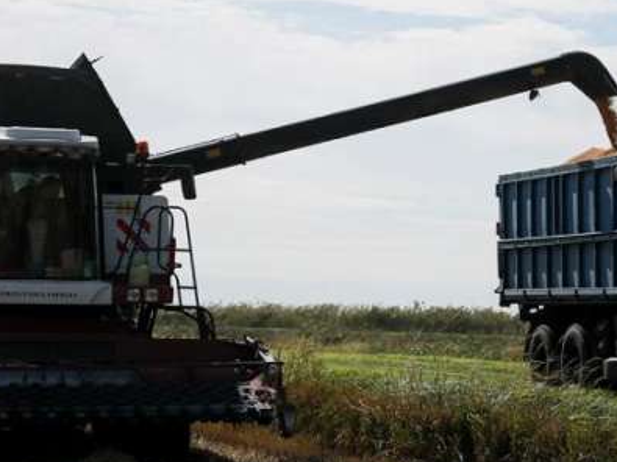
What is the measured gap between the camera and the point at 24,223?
53.8 ft

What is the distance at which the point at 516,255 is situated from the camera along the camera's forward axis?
24.9 metres

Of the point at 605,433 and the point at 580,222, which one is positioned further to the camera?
the point at 580,222

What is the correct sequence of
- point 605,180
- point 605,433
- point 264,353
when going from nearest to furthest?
1. point 605,433
2. point 264,353
3. point 605,180

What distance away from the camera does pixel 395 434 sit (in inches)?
604

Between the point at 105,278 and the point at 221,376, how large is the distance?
2.17 m

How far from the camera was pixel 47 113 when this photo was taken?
17.9m

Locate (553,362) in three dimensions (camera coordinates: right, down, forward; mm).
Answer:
(3363, 1812, 23851)

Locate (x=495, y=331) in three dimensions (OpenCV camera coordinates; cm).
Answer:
(540, 290, 5018)

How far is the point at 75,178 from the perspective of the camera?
54.2 feet

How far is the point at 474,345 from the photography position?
121ft

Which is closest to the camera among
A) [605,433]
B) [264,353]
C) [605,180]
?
[605,433]

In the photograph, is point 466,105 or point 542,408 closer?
point 542,408

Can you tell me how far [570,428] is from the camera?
13229mm

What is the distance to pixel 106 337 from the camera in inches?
617

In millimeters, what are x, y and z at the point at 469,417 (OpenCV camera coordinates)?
(1343, 1560, 14553)

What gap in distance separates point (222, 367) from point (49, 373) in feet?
4.85

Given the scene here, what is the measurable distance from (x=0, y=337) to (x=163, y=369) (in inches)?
62.4

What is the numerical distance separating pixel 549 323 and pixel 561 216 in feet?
6.31

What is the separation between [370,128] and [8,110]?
309 inches

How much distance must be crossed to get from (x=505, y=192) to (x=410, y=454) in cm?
1049

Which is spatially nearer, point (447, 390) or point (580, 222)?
point (447, 390)

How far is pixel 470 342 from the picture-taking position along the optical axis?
1521 inches
